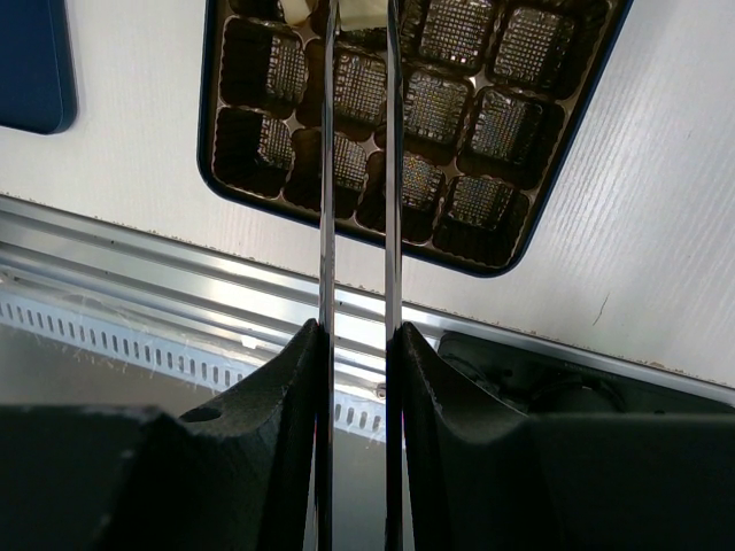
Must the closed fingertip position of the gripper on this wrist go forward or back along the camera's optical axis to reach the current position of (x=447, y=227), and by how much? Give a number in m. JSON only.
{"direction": "forward", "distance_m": 0.115}

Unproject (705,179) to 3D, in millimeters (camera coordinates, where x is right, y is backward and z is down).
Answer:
(184, -243, -52)

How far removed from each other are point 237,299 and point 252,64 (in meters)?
0.17

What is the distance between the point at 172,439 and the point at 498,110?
0.25m

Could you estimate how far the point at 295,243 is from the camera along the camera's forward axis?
318 mm

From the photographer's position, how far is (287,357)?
0.362 feet

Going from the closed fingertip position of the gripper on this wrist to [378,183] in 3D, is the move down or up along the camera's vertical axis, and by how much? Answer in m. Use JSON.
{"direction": "up", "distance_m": 0.072}

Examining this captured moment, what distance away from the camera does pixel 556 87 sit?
228 mm

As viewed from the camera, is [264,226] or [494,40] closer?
[494,40]

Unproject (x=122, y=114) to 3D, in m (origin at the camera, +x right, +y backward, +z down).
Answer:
(-0.170, -0.307, -0.111)

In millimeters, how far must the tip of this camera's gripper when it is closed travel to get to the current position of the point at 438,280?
163

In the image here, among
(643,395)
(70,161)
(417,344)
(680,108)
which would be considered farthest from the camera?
(70,161)

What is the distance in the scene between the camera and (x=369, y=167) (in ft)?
0.88

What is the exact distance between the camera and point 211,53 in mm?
223

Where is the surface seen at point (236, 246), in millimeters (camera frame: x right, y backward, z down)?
(-98, -330, -21)

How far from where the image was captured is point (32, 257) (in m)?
0.38

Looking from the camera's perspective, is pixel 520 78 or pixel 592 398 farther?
pixel 592 398

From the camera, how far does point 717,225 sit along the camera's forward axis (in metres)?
0.25

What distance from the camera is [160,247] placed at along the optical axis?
34.5 cm

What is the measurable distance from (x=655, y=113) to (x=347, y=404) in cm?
28.4

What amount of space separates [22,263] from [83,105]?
16.6 cm

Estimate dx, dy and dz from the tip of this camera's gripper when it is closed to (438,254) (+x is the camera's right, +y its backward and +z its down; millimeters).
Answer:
(39, -89, -29)

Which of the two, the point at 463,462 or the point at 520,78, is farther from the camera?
the point at 520,78

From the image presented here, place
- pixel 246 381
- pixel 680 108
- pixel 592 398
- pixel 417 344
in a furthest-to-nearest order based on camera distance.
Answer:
pixel 592 398
pixel 680 108
pixel 417 344
pixel 246 381

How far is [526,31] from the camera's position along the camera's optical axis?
231mm

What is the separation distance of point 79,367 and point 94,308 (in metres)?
0.08

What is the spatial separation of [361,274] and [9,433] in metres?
0.28
